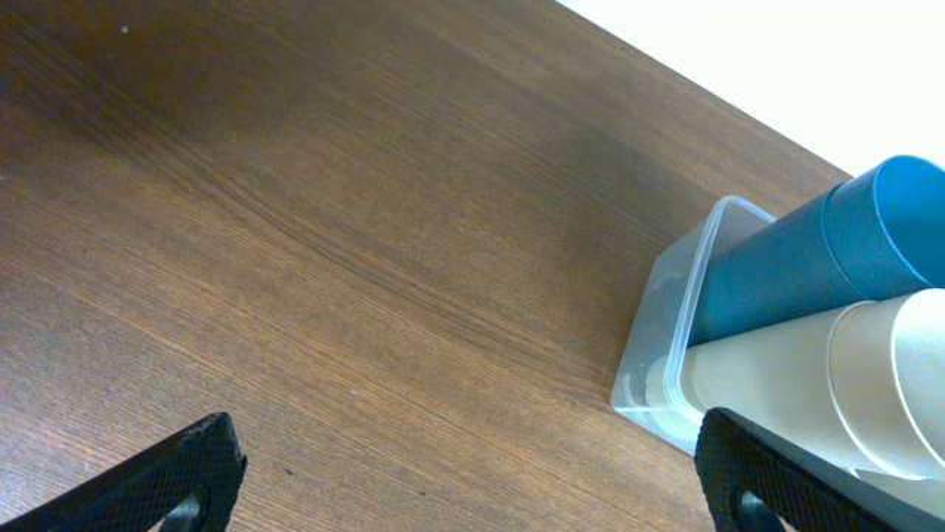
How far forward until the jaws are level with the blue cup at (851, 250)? approximately 173 mm
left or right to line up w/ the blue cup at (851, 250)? right
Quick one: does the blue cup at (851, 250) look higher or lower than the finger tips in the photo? higher
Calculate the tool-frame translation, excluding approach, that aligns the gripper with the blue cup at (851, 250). 213 mm to the right; 37 mm down
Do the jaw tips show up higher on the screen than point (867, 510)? yes
